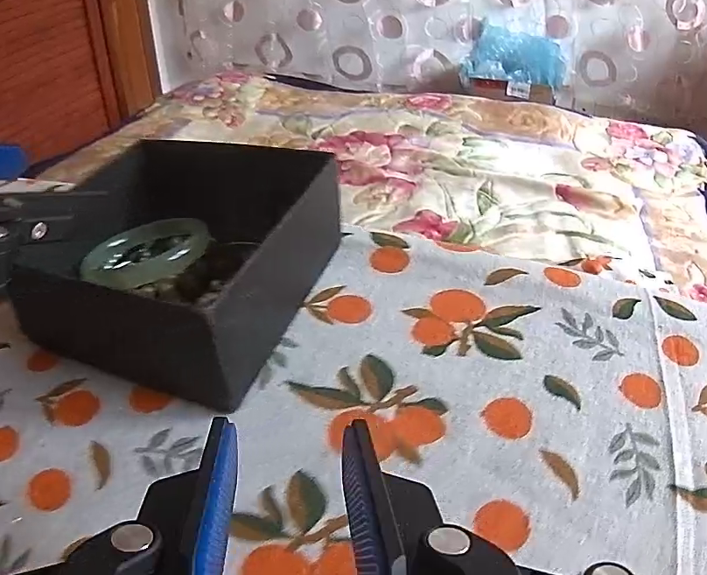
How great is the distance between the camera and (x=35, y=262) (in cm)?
23.2

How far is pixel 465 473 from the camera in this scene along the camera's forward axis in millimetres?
185

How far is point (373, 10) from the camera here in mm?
1834

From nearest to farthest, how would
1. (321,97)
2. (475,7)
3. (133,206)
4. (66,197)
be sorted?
1. (66,197)
2. (133,206)
3. (321,97)
4. (475,7)

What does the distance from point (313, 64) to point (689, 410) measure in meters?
2.08

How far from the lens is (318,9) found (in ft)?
6.17

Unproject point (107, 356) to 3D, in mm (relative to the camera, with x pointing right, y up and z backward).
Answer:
(-105, -30, -214)

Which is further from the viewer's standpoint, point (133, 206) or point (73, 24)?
point (73, 24)

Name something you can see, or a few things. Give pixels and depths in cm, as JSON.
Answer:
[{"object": "cloth", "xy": [554, 414], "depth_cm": 20.5}]

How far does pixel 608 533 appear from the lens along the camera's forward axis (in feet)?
0.53

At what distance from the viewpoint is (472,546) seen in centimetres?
7.4

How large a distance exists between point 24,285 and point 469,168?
0.93 m

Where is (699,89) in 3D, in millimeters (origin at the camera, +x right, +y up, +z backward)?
(1287, 719, -1584)

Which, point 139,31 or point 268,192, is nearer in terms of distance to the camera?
point 268,192

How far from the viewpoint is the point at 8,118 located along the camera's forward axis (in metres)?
0.95

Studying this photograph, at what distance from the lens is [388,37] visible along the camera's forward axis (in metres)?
1.89

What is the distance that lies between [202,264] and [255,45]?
6.723 feet

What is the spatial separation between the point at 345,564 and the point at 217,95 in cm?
133.2
